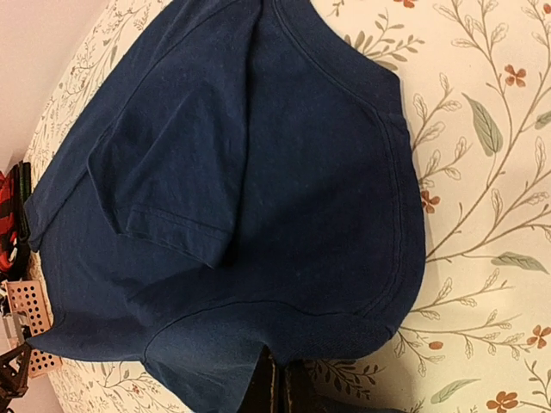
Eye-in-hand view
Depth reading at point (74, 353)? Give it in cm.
29.9 cm
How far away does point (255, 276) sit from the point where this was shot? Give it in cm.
18.2 cm
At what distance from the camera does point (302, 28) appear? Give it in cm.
16.6 cm
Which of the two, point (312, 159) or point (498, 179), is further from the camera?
point (312, 159)
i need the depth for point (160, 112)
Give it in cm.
22.3 cm
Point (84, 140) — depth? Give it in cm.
29.9 cm
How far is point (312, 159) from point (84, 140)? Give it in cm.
29.2 cm
